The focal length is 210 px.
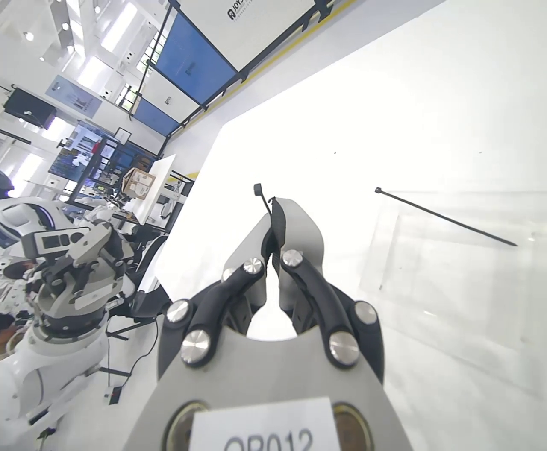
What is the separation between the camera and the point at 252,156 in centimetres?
46.4

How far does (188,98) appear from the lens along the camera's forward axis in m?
3.444

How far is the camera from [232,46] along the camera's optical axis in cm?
235.8

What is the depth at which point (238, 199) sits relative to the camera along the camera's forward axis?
1.419 feet

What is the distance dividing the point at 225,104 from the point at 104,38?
3.721 meters

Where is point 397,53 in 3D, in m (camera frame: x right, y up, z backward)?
(0.172, 0.233, -0.274)

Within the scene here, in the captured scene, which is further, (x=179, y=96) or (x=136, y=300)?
(x=179, y=96)

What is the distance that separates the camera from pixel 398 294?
0.176m

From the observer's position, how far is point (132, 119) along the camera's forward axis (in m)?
4.114

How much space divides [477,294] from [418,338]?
0.055 metres

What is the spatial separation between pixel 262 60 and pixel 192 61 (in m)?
1.071

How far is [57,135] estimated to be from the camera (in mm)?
3722

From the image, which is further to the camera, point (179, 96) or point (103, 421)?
point (179, 96)

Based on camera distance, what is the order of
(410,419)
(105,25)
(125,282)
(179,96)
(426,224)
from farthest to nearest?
(105,25)
(179,96)
(125,282)
(426,224)
(410,419)

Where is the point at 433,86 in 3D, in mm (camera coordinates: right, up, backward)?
(181, 151, -223)

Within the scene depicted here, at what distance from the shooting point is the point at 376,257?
0.200 meters

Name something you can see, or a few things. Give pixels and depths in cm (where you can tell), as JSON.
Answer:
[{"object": "zip tie", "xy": [446, 217]}, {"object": "table", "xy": [385, 106], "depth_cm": 25.8}]

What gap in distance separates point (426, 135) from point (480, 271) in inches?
5.76
